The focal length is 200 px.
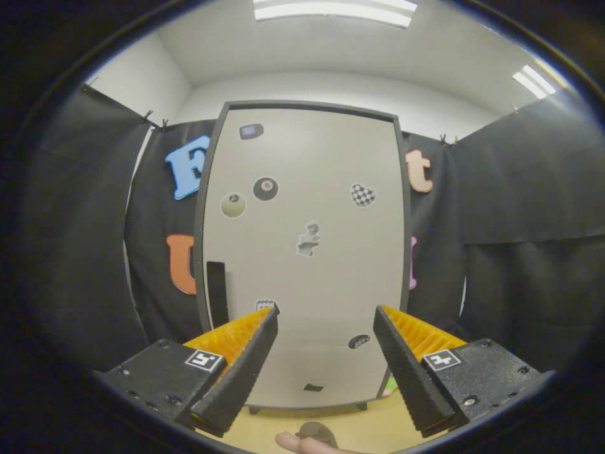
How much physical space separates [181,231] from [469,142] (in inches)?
62.17

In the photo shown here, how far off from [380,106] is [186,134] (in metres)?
1.313

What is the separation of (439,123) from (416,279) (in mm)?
1362

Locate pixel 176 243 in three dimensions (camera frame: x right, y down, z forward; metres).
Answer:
(-0.594, 0.086, 0.811)

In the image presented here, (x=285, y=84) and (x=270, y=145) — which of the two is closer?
(x=270, y=145)

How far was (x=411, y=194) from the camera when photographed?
0.984 metres

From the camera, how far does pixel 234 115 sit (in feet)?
1.240

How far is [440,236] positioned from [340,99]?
124.5 cm

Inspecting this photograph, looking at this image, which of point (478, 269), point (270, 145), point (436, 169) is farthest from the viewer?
point (436, 169)

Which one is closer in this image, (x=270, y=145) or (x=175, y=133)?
(x=270, y=145)

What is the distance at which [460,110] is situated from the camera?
1149mm

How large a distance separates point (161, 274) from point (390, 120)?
112.8cm

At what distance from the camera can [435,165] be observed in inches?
38.70

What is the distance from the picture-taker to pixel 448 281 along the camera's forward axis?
2.946 ft

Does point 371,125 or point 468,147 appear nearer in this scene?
point 371,125

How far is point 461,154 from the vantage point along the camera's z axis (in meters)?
0.805

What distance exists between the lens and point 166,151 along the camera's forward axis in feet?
2.849

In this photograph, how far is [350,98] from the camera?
3.798ft

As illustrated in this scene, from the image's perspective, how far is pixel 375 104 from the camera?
3.752ft

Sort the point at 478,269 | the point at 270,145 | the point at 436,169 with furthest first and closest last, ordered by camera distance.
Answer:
the point at 436,169 > the point at 478,269 > the point at 270,145

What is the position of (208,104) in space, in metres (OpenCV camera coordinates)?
(-0.759, -1.083, 1.157)

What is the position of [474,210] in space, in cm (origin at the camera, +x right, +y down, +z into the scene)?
(86.8, -9.8, 75.3)

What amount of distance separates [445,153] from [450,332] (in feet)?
4.104
